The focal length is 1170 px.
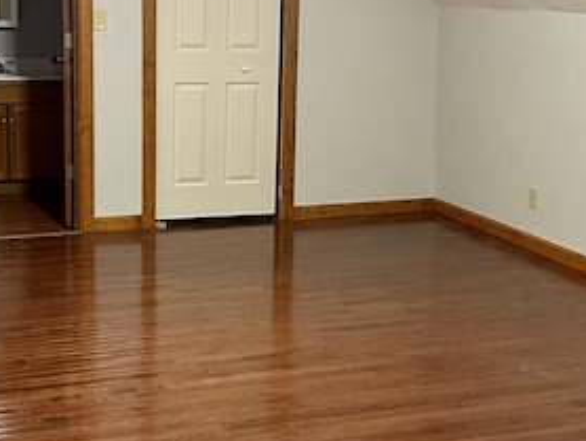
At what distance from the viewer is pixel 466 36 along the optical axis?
657cm

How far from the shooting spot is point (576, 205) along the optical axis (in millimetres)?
5659

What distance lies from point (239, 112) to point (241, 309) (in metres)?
1.95

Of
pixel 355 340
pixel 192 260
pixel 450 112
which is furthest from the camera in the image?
pixel 450 112

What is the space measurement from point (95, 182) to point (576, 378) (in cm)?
309

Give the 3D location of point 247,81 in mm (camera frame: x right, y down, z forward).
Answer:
(-256, -785, 6562)

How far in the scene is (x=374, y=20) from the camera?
22.1 feet

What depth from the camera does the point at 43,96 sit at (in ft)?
24.1

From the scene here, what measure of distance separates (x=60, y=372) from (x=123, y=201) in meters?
2.39

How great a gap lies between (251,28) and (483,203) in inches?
63.8

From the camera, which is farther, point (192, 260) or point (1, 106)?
point (1, 106)

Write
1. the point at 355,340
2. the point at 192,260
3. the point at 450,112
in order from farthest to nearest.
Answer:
the point at 450,112, the point at 192,260, the point at 355,340

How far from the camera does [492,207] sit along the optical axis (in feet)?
21.1

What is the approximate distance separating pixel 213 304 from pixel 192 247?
111 centimetres

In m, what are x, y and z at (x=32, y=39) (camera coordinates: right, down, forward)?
(-1.74, -1.21, 7.75)

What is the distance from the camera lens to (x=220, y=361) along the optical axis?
422 centimetres

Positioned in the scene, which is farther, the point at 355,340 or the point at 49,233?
the point at 49,233

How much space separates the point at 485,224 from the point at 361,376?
2.58 m

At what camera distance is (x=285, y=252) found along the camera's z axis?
597 cm

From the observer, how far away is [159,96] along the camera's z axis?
638 cm

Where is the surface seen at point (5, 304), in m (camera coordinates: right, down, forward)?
(-1.21, 0.35, 4.90)

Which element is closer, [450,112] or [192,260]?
[192,260]

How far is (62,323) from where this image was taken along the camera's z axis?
15.3 ft
